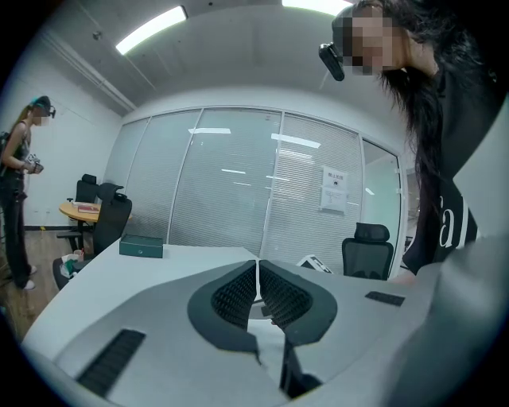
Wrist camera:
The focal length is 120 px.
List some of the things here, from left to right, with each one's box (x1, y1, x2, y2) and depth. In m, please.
white paper sign: [321, 187, 348, 212], 1.148 m
white paper sign: [322, 166, 348, 191], 1.166 m

